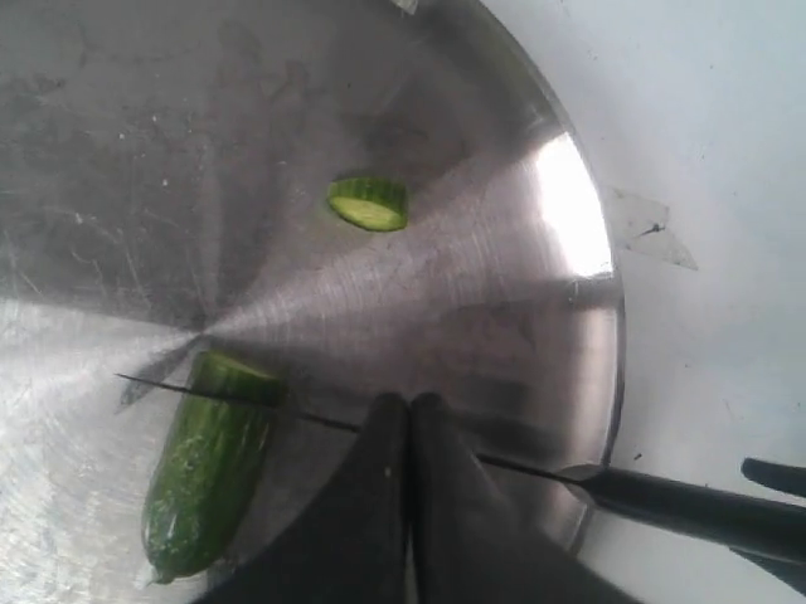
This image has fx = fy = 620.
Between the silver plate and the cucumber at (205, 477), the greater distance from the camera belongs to the silver plate.
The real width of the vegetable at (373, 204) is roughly 2.3 centimetres.
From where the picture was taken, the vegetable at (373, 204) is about 17.5 centimetres away.
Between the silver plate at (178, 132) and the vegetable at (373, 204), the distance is 5.9 centimetres.
